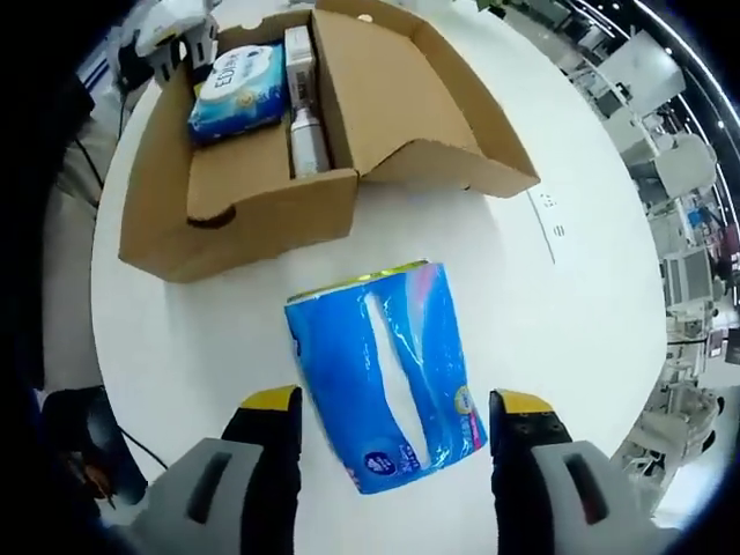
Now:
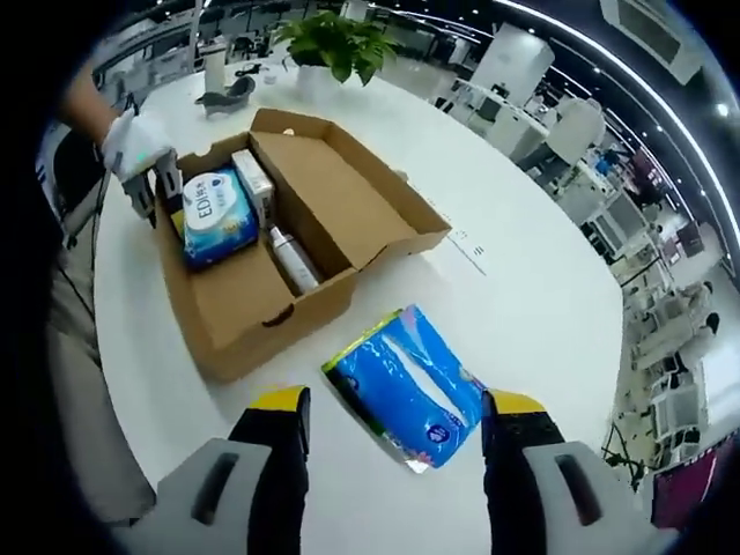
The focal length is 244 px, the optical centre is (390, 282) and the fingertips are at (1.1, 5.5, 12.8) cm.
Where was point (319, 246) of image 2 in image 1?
[337, 137]
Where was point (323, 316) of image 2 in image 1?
[304, 231]
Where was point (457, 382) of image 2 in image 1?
[445, 409]
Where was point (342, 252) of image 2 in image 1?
[349, 146]
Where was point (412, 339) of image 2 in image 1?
[408, 316]
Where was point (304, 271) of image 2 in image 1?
[312, 166]
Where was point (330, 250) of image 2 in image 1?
[342, 142]
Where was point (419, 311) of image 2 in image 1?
[443, 277]
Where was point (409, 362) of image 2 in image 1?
[389, 352]
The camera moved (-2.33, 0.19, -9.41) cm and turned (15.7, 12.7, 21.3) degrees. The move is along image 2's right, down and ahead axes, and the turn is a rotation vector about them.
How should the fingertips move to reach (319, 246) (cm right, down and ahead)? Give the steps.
Match in image 1: (337, 137)
Lens distortion: too large to triangulate
Estimated depth ≈ 23.6 cm
Right of the camera ≈ -7.1 cm
Down from the camera ≈ -3.6 cm
From the fingertips = (right, down, depth) - fingertips = (-7.1, -3.6, 23.6) - (1.1, 5.5, 12.8) = (-8.2, -9.1, 10.8) cm
Would the fingertips close on that exact spot? no
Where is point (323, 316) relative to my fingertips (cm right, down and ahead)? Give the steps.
Match in image 1: (304, 231)
Lens distortion: small
Without the rotation = (304, 231) rotated by (-15.7, -12.7, -21.3) degrees = (236, 345)
Parallax in x = 236 - 323 = -87 px
Pixels from centre = 236 - 390 = -154 px
Depth = (focal length × move right - pixels from centre × move ahead) / parallax = (244 × (-2.33) - (-154) × (-9.41)) / (-87) = (-568.52 - 1449.14) / (-87) = -2017.66 / (-87) = 23.2 cm
Right of the camera ≈ -6.6 cm
Down from the camera ≈ 3.3 cm
From the fingertips = (right, down, depth) - fingertips = (-6.6, 3.3, 23.2) - (1.1, 5.5, 12.8) = (-7.7, -2.2, 10.4) cm
Would the fingertips close on that exact spot? no
